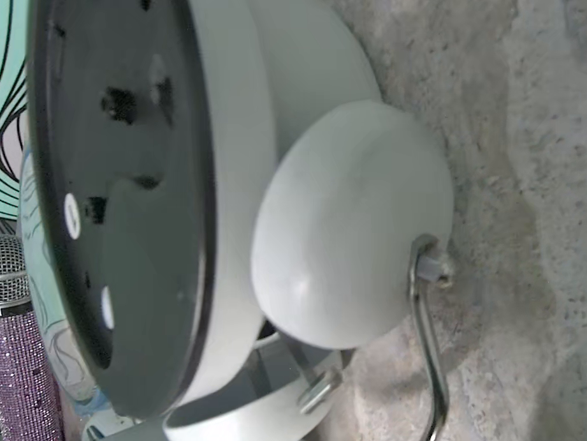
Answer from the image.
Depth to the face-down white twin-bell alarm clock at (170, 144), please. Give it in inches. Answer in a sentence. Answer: The face-down white twin-bell alarm clock at (170, 144) appears at a camera distance of 3.6 in.
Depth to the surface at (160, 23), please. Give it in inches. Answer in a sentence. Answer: The surface at (160, 23) appears at a camera distance of 3.6 in.
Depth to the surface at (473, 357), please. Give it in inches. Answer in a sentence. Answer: The surface at (473, 357) appears at a camera distance of 3.9 in.
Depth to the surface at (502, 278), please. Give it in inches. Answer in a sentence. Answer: The surface at (502, 278) appears at a camera distance of 3.6 in.
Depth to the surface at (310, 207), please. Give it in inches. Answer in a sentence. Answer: The surface at (310, 207) appears at a camera distance of 3.0 in.
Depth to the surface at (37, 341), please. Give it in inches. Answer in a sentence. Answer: The surface at (37, 341) appears at a camera distance of 18.3 in.
